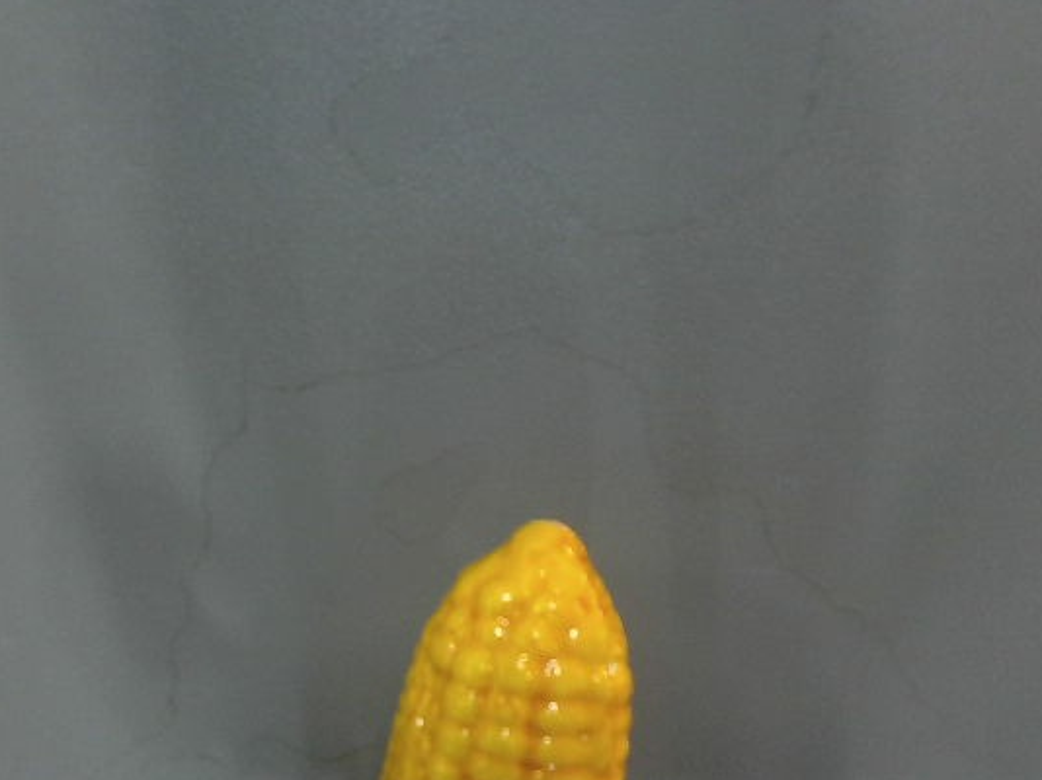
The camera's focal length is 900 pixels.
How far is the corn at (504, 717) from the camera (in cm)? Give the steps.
Real span ≈ 3.4 cm
Edges: (403, 698), (627, 742)
Apparent span = √((627 - 403)² + (742 - 698)²) = 228 px
Distance = focal length × real span / apparent span = 900 × 3.4 / 228 = 13.4 cm
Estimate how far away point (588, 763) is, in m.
0.13
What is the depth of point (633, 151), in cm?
14.5
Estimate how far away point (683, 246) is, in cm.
14.7
